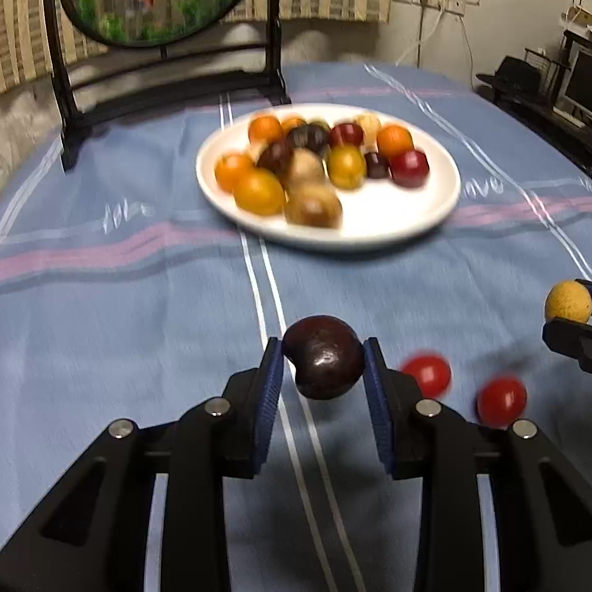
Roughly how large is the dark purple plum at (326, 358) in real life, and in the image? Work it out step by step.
True span: about 3.1 cm
Edge pixels: (311, 316), (340, 396)
Apparent span = sqrt((340 - 311)^2 + (396 - 316)^2) = 85 px
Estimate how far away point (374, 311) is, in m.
0.22
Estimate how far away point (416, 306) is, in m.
0.22
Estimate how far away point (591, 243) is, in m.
0.27
